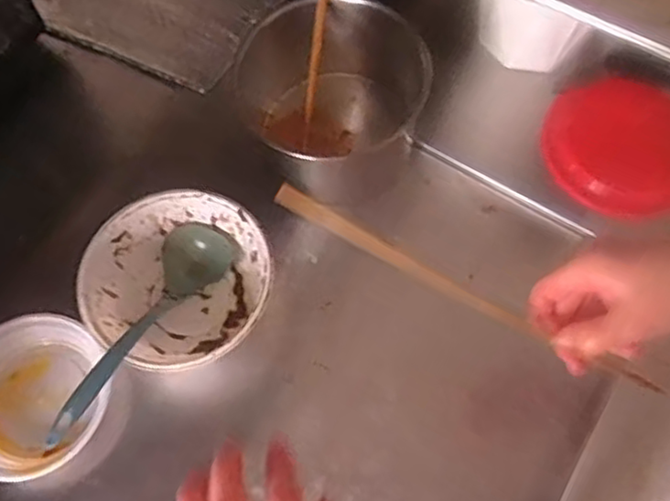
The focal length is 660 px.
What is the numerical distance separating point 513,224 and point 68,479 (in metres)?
0.469

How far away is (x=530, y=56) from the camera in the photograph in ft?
2.301

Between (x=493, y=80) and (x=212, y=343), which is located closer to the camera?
(x=212, y=343)

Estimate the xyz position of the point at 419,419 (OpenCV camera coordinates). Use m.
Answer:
(0.073, 0.146, 0.571)

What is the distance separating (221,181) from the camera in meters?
0.677

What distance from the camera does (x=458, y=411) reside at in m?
0.577

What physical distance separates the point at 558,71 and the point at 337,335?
1.218 ft

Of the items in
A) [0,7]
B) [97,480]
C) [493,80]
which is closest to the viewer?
[97,480]

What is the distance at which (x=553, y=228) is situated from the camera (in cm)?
65.0

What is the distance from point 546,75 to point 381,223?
248 millimetres

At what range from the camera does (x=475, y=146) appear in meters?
0.785

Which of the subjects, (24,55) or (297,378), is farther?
(24,55)

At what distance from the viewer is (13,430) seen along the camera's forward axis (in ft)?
1.842

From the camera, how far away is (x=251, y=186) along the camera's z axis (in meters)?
0.670

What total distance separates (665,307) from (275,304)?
338mm

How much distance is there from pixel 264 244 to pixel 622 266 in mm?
300

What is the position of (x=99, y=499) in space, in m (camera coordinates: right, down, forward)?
(-0.194, 0.205, 0.543)

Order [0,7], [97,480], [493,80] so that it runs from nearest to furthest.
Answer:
[97,480] < [0,7] < [493,80]

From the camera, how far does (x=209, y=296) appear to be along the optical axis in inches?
24.50

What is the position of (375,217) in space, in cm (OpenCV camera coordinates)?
(4.1, -3.3, 65.8)

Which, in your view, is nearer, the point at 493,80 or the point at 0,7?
the point at 0,7

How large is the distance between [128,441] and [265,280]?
0.183 metres

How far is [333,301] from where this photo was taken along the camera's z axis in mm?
614
